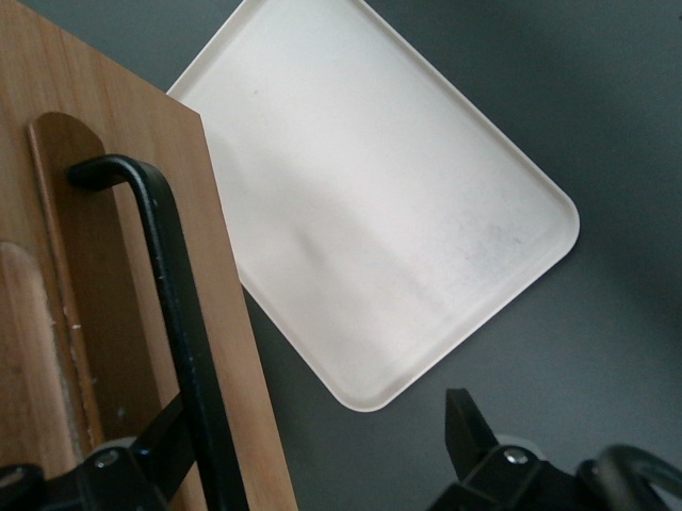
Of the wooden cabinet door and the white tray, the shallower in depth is the wooden cabinet door.
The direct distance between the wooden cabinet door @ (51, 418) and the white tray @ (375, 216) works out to 0.299 m.
